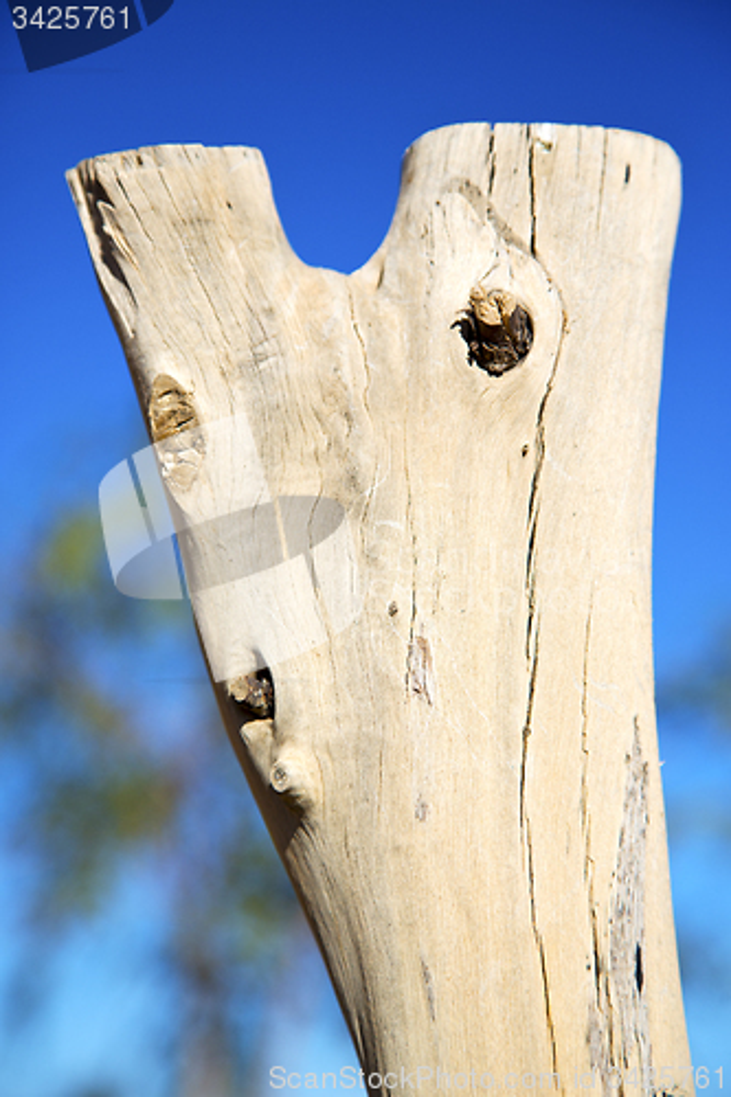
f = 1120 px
distance from camera to the small hole in wood near x=495, y=330?
(1) 0.339 m
(2) 0.669 m
1
distance from camera to the wood knot near x=176, y=431?
(1) 0.157 m
(2) 0.343 m
2
I'm about to grab the small hole in wood near x=495, y=330. How wide is it?
(1) 0.027 m
(2) 0.007 m
(3) 0.014 m
(4) 0.050 m
1
How much jaw opening does the wood knot near x=176, y=431 require?
0.014 m
How far is it from the small hole in wood near x=495, y=330 over to the wood knot near x=176, y=431?
(1) 0.046 m
(2) 0.151 m
(3) 0.102 m
(4) 0.069 m
3
The wood knot near x=176, y=431 length?
(1) 0.227 m
(2) 0.123 m
(3) 0.036 m
(4) 0.066 m
3
